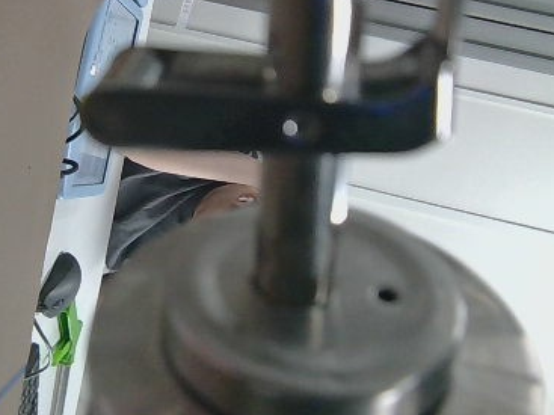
Estimate the distance from the camera to the spot at pixel (372, 153). Give it in inches. Round it. Format: JSON Answer: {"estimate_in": 5}
I need the actual distance from the spot at pixel (58, 177) to the spot at pixel (452, 71), not the on-screen one. Give it in inches. Round it. Format: JSON Answer: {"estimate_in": 21}
Camera distance of the spot at pixel (298, 101) in inches? Round it. Format: JSON Answer: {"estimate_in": 5}
What distance separates the spot at pixel (372, 153) from the spot at pixel (358, 403) in inches? Round it. Format: JSON Answer: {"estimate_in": 2}
Say which is nearer to the lens: the spot at pixel (375, 80) or the spot at pixel (58, 177). Format: JSON Answer: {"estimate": "spot at pixel (375, 80)"}
how far away is the spot at pixel (452, 71) from the camera in this shot
Give it in inches. Round it. Format: JSON Answer: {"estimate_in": 5}
Could you check if the spot at pixel (115, 148) is closer to the camera than 10 in? Format: JSON Answer: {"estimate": true}
